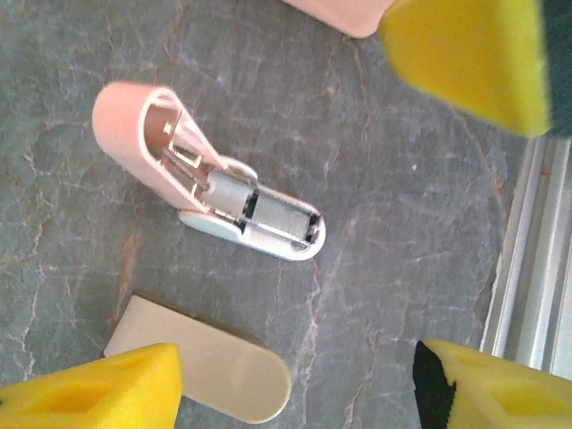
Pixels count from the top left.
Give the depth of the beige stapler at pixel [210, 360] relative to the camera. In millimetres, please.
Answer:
That's 128 mm.
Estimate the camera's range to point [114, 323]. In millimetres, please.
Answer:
I'd say 152 mm.
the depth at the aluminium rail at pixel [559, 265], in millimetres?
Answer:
252 mm from the camera.
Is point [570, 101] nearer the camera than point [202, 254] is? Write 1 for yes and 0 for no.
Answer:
1
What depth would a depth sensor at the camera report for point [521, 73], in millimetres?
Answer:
Roughly 64 mm.
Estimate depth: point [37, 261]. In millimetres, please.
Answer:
Estimated at 147 mm.
